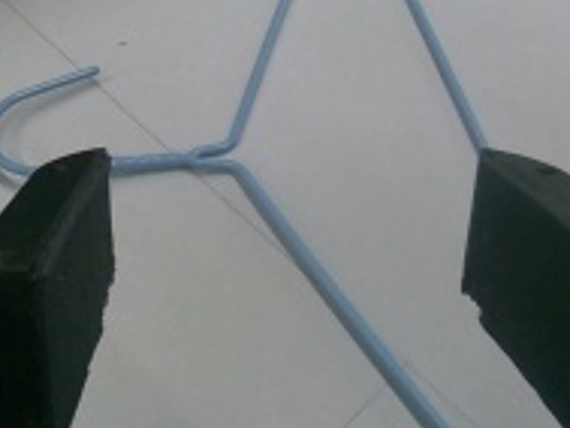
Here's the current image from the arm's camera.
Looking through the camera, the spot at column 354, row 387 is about 21.4 centimeters away.
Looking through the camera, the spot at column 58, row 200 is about 8.5 centimeters away.
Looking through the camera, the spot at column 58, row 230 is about 7.8 centimeters away.
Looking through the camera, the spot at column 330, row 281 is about 23.4 centimeters away.
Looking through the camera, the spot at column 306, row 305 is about 22.9 centimeters away.
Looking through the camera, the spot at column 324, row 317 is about 22.7 centimeters away.
